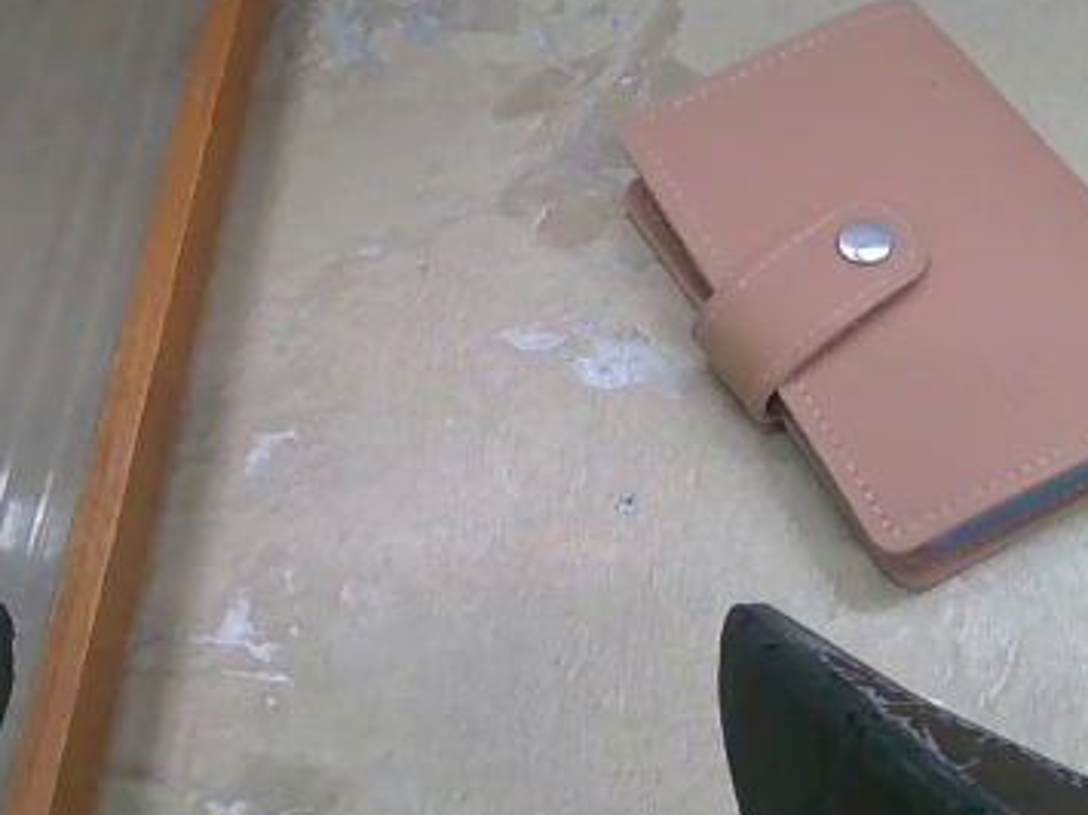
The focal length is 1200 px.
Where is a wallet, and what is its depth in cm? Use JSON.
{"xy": [917, 295], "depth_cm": 21.5}
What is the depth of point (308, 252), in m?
0.268
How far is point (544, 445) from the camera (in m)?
0.238
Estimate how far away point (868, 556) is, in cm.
21.8
